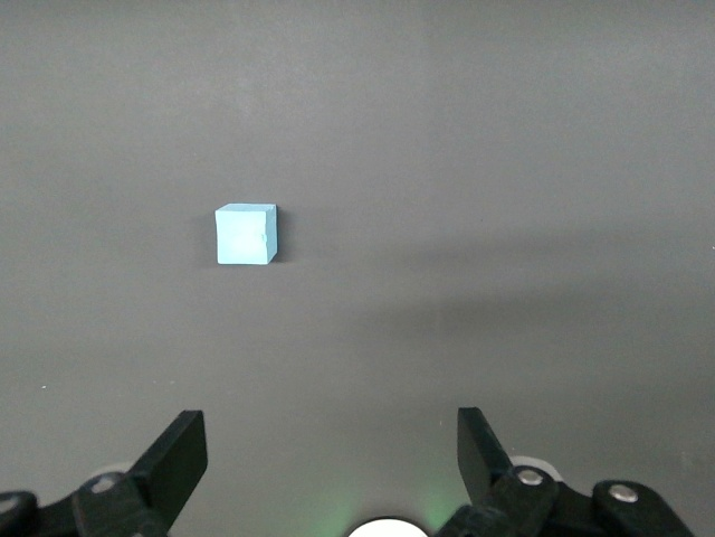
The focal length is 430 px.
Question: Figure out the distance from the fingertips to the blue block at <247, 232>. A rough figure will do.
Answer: Around 36 cm

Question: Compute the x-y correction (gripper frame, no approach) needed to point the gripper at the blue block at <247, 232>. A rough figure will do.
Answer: 12 cm to the left, 8 cm up

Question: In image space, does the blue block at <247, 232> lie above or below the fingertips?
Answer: Above

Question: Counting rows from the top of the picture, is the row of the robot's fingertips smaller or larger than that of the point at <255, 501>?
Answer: Smaller

